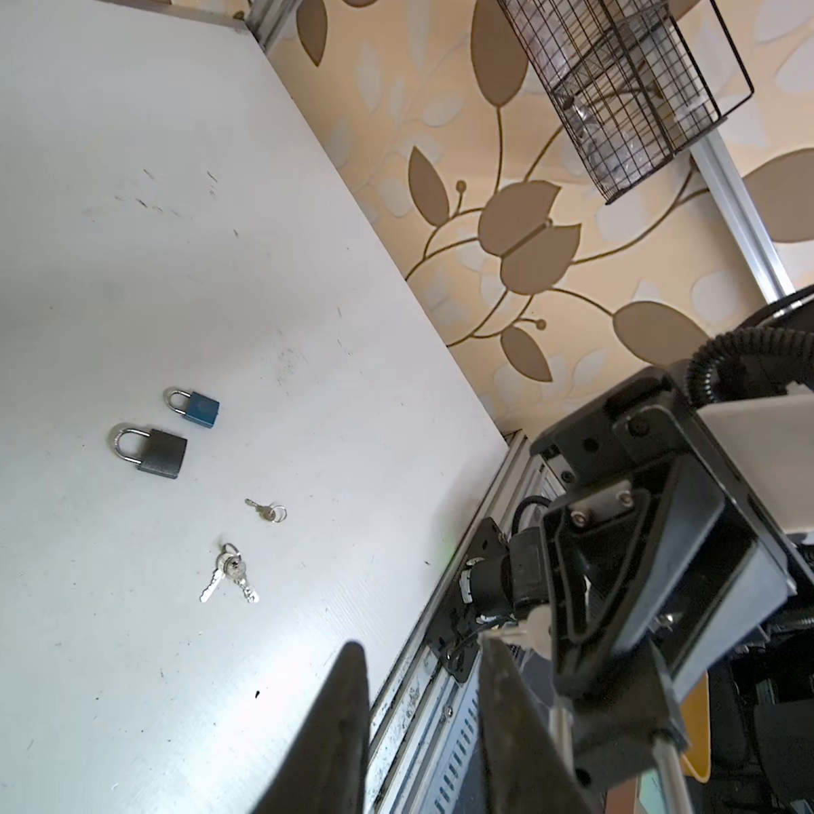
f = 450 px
What left-right shift would put the TCP in line with the blue padlock at 200,408? Roughly is fine.
Left by 0.20 m
How far does the arm still need to advance before the fingertips are even with the blue padlock at 200,408? Roughly is fine.
0.30 m
